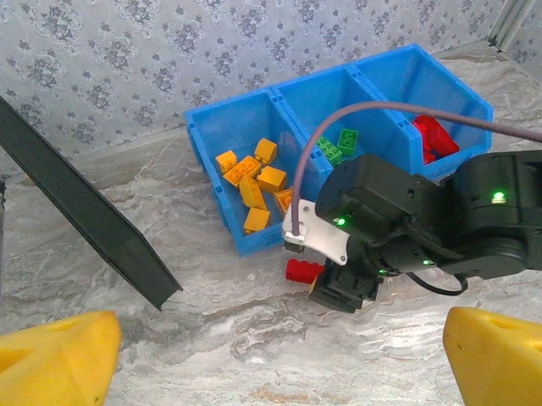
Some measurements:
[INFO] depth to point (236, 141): 618 mm
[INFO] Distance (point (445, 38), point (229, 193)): 664 mm
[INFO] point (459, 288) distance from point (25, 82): 735 mm
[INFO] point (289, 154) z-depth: 557 mm
